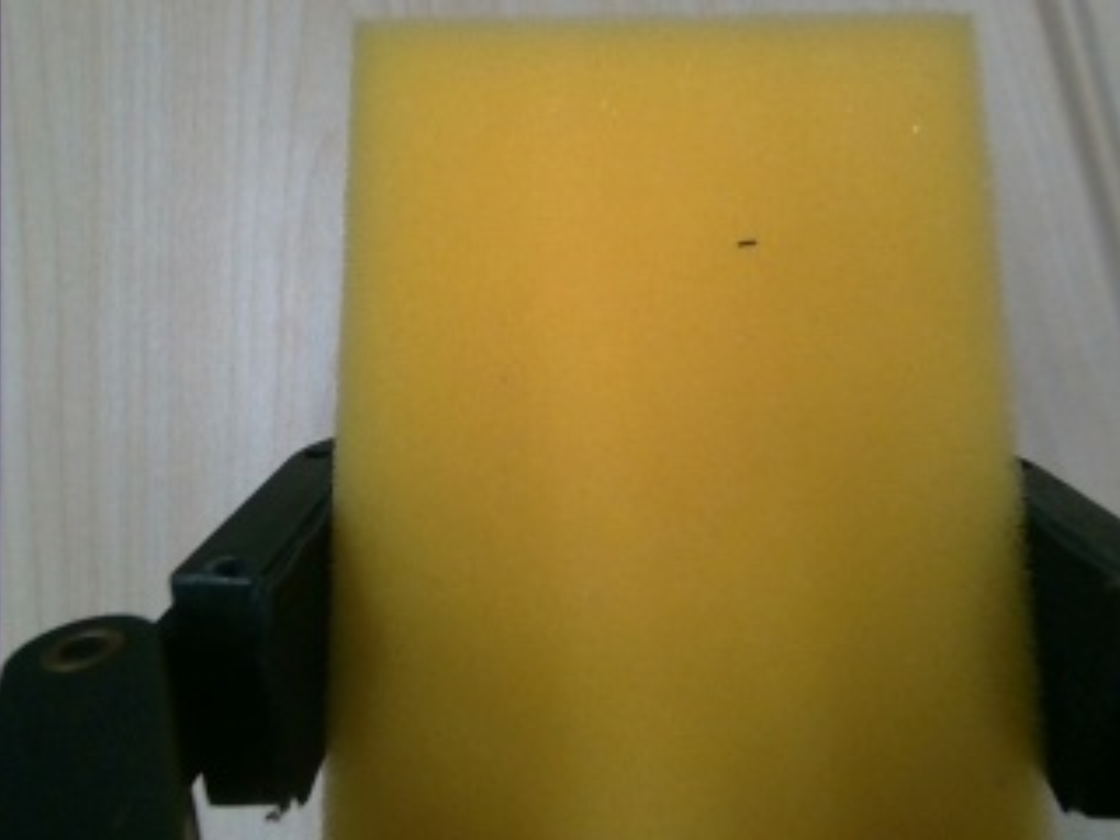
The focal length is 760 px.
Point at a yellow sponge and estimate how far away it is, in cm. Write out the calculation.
Position in the image: (684, 603)
Opposite edges: (341, 428), (1009, 428)
Span in pixels = 1009 - 341 = 668 px
True span ≈ 6.5 cm
Depth = focal length × true span / span in pixels = 760 × 6.5 / 668 = 7.4 cm
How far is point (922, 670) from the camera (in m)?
0.071
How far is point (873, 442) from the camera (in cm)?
7.3
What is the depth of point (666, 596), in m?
0.071
